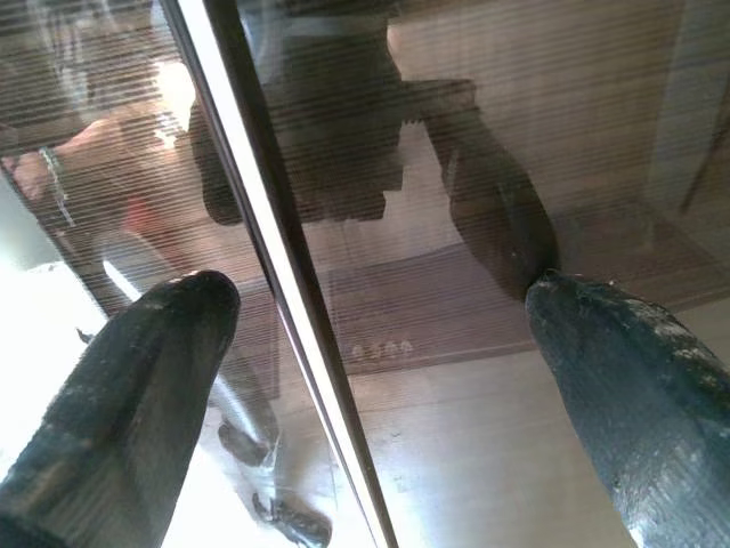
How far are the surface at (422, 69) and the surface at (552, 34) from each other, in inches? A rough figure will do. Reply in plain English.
The surface at (422, 69) and the surface at (552, 34) sit about 1 inch from each other.
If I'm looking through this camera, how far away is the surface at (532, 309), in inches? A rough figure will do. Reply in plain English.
The surface at (532, 309) appears at a camera distance of 4 inches.
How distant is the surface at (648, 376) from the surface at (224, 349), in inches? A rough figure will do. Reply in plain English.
The surface at (648, 376) lies at a distance from the surface at (224, 349) of about 3 inches.
